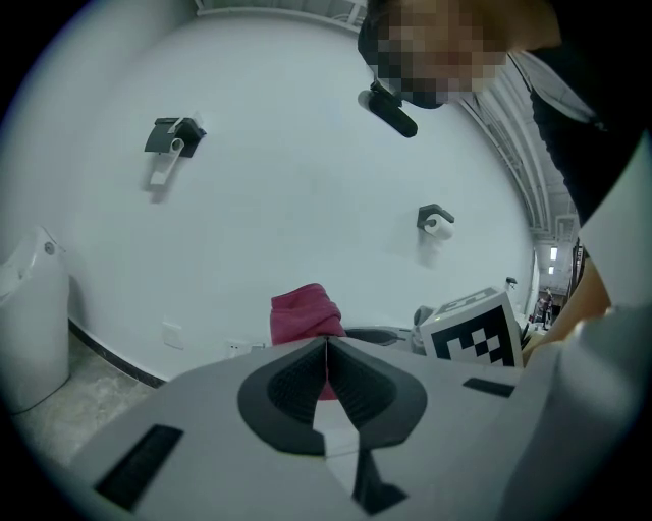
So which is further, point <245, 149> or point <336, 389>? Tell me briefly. That's point <245, 149>.
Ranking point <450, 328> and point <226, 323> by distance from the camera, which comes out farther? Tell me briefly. Point <226, 323> lies farther out.
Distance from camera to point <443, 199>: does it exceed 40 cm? yep
